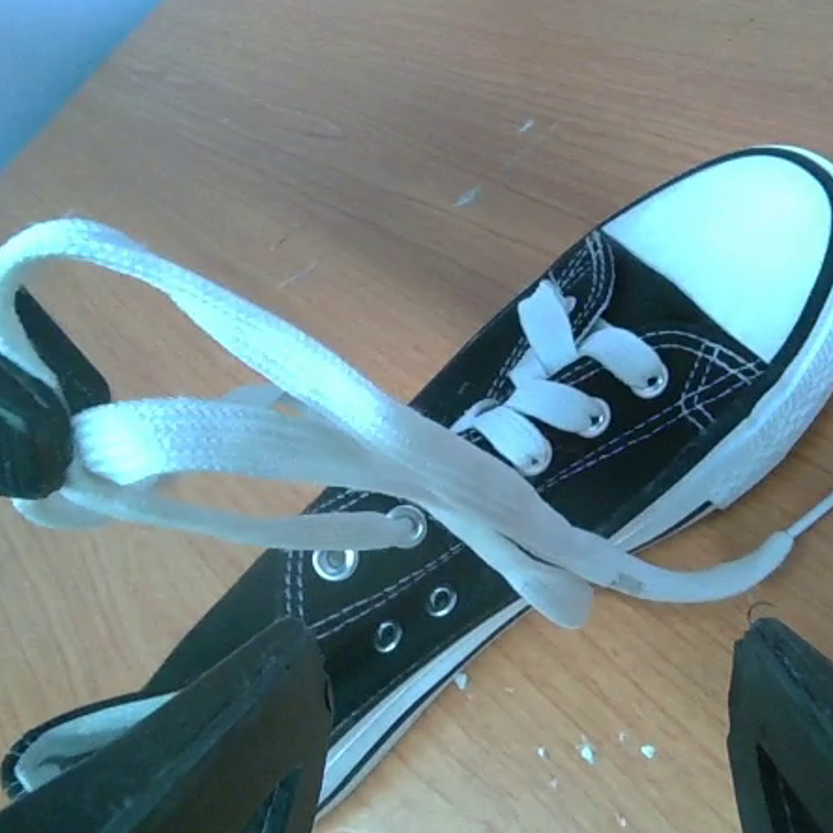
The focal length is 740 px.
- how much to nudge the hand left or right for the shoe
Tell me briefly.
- Should be 2.9 cm right.
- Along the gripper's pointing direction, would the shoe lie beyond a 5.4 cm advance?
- yes
